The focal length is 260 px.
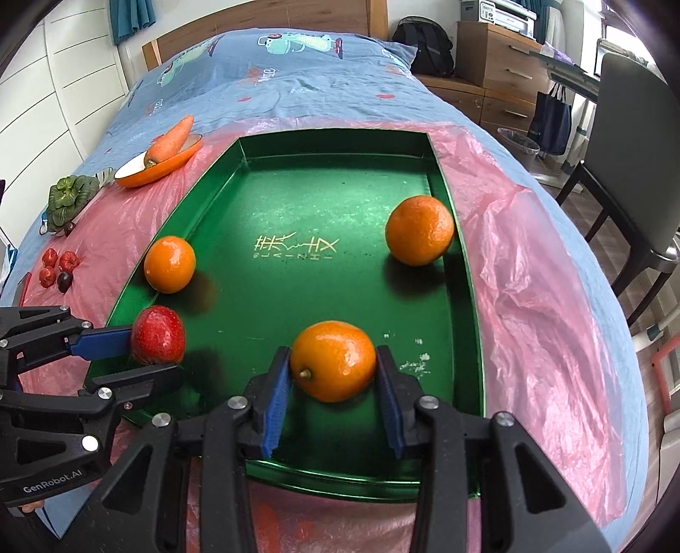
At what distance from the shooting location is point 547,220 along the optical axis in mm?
139

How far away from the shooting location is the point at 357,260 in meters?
0.174

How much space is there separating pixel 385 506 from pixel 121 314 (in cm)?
19.6

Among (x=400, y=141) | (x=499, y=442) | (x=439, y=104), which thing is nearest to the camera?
(x=499, y=442)

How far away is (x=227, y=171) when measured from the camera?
253 mm

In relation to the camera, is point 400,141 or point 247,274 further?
point 400,141

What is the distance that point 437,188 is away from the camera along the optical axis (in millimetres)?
188

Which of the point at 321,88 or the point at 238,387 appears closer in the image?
the point at 238,387

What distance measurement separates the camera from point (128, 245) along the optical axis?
0.681 feet

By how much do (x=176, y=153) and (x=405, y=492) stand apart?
0.487m

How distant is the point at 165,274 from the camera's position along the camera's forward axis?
0.496 ft

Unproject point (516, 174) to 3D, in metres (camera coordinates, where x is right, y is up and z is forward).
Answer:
(0.235, 0.141, 0.250)

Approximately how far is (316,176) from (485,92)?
4.703ft

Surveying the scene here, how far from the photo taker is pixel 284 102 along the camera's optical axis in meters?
0.456

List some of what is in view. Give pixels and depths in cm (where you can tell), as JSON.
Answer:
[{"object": "pink plastic sheet", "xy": [531, 277], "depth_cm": 13.6}, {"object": "orange", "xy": [334, 361], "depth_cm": 10.2}, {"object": "carrot", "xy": [169, 141], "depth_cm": 31.7}, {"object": "leafy vegetable", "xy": [70, 197]}]

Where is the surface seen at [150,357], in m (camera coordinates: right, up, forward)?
(-0.096, -0.038, 0.110)

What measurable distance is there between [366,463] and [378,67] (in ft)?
3.672

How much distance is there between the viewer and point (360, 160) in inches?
10.04
